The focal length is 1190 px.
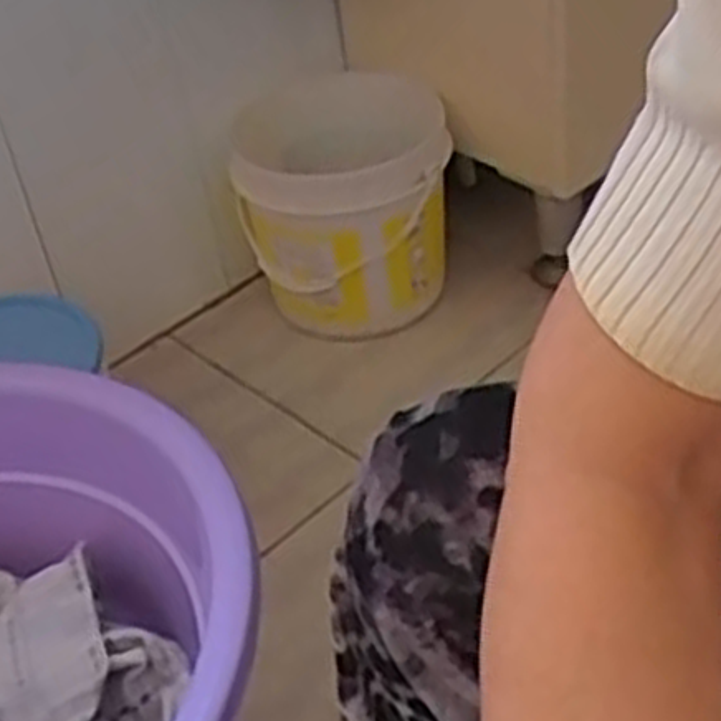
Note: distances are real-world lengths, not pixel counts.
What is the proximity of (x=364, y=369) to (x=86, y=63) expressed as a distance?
382mm

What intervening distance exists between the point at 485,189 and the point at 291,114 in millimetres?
295

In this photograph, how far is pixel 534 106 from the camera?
1002mm

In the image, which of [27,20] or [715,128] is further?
[27,20]

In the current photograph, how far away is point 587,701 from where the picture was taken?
0.293 metres

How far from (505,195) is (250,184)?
36.8cm

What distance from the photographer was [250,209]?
1134mm

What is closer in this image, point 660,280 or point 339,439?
point 660,280

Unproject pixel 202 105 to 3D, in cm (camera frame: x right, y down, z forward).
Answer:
(-15.4, -24.8, 113.7)

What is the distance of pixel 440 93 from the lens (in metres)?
1.107

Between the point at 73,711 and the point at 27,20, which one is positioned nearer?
the point at 73,711

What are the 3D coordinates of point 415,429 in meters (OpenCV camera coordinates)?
(0.018, 0.021, 0.381)

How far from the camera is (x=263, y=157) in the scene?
1.122m

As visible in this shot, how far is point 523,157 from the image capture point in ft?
3.501

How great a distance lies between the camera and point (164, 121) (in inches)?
44.36

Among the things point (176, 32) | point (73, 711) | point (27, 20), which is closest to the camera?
point (73, 711)

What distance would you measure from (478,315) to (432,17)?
0.957ft

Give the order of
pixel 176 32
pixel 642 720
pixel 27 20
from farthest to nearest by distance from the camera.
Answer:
pixel 176 32 > pixel 27 20 > pixel 642 720

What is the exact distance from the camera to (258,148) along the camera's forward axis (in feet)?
3.676

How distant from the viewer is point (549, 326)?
0.315 meters

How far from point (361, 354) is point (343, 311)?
4.8 cm

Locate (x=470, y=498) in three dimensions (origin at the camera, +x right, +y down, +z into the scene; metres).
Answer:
(0.033, 0.041, 0.360)

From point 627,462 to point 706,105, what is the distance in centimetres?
9.0
